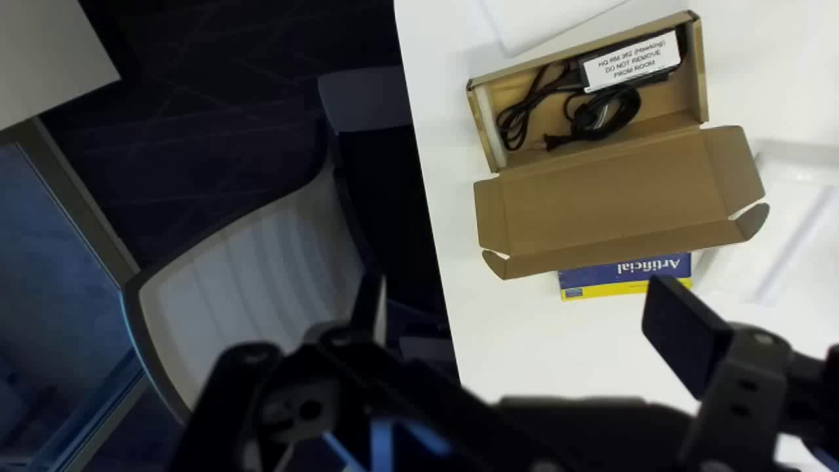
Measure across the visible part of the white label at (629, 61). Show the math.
Physical size ~ 3.6 cm
Edge pixels: (624, 47), (635, 77)
Size in pixels = sqrt((635 - 624)**2 + (77 - 47)**2) = 32 px
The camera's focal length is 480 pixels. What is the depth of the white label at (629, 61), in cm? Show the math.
Distance = focal length * physical size / size in pixels = 480 * 3.6 / 32 = 54.0 cm
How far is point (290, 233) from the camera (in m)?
0.844
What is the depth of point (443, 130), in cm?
66.9
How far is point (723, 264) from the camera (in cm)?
70.3
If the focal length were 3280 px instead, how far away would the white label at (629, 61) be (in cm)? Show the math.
Distance = focal length * physical size / size in pixels = 3280 * 3.6 / 32 = 369.0 cm
